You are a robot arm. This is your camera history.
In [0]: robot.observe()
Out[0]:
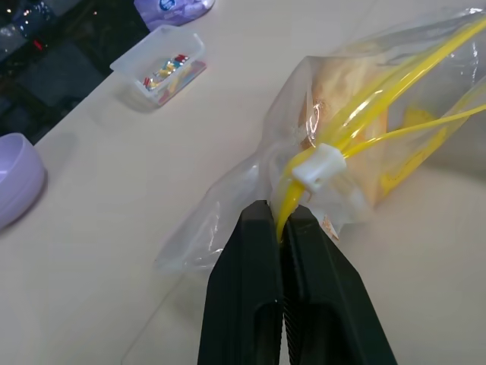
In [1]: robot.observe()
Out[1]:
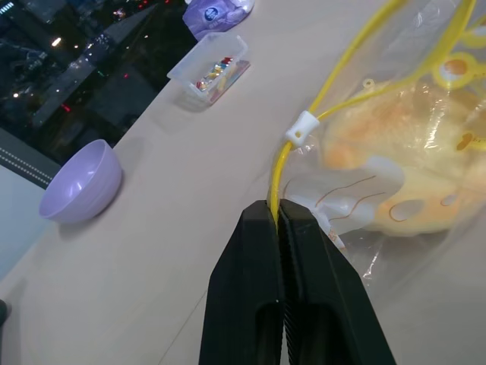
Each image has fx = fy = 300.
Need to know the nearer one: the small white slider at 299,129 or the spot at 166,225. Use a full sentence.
Between the small white slider at 299,129 and the spot at 166,225, the one closer to the camera is the small white slider at 299,129.
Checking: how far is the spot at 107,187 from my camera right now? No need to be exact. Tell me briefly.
The spot at 107,187 sits 40 cm from the camera.
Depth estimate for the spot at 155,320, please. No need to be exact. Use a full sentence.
The spot at 155,320 has a depth from the camera of 25 cm.
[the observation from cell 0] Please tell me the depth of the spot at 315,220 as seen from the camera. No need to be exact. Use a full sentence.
From the lens, the spot at 315,220 is about 7 cm away.
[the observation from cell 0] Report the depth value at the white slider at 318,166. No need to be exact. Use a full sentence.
Measured from the camera, the white slider at 318,166 is 8 cm away.
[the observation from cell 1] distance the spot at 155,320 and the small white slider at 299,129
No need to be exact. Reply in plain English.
Straight-line distance, the spot at 155,320 to the small white slider at 299,129: 22 cm.
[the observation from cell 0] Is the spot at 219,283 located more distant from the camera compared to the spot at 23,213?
no
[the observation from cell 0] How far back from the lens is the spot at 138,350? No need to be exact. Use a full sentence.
The range from the camera to the spot at 138,350 is 19 cm.
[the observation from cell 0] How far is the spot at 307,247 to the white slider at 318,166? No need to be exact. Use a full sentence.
The actual distance between the spot at 307,247 and the white slider at 318,166 is close to 2 cm.
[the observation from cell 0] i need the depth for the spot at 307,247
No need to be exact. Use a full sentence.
In camera coordinates, the spot at 307,247 has a depth of 7 cm.
